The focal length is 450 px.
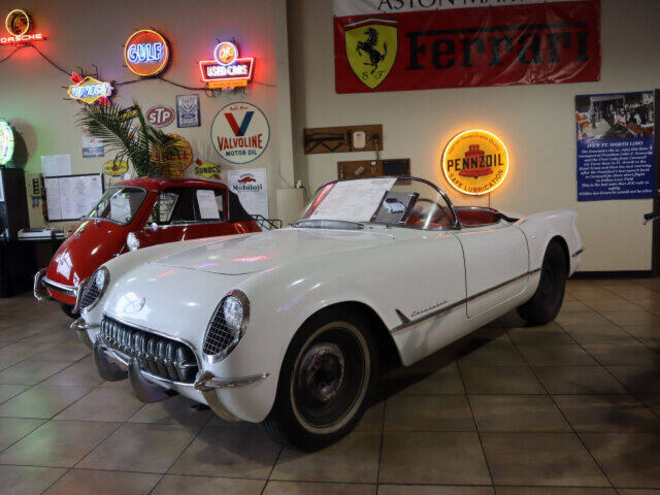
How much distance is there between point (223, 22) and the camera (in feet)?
20.7

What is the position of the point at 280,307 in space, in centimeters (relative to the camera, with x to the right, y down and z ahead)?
(-19, 23, 172)

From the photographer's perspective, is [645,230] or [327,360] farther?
[645,230]

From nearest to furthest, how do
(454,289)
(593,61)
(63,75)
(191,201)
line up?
(454,289) → (191,201) → (593,61) → (63,75)

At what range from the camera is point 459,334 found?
2.61 meters

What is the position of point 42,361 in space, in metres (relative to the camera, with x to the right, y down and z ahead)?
(-2.18, 0.86, 3.43)

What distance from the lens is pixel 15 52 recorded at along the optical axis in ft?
22.6

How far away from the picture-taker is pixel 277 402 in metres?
1.80

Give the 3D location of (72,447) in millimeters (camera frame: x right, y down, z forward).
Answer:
(-1224, 948, 2146)

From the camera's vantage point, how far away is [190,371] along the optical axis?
1.76m

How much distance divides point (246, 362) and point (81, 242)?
3.18m

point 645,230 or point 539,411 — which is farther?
point 645,230

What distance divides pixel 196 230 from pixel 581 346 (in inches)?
134

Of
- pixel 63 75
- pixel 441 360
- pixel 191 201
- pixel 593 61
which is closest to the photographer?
pixel 441 360

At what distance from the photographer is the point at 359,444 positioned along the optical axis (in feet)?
6.77

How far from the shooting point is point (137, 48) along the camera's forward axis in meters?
6.46

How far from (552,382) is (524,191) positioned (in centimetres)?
377

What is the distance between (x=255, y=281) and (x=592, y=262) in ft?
18.2

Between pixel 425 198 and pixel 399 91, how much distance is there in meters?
3.49

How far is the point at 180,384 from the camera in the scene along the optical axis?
176 cm

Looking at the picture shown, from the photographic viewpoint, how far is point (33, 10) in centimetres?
677

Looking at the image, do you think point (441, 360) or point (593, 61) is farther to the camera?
point (593, 61)

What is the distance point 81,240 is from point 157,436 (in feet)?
8.47
